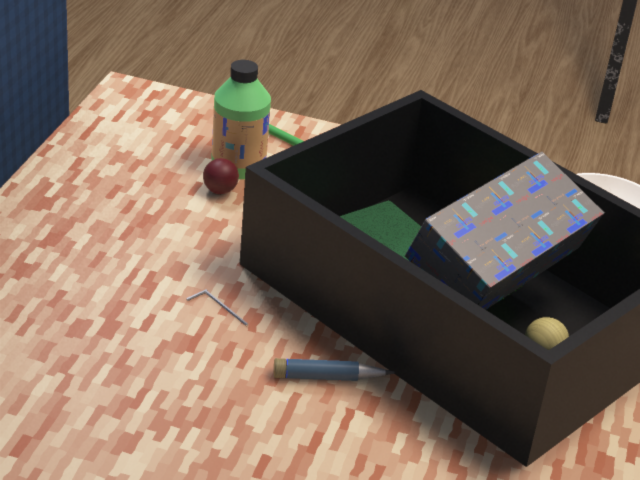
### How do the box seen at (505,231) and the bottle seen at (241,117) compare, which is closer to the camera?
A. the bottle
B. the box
B. the box

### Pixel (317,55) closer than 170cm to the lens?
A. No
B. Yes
A. No

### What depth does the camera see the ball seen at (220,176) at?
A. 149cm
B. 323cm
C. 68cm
A. 149cm

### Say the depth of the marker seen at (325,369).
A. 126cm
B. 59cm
A. 126cm

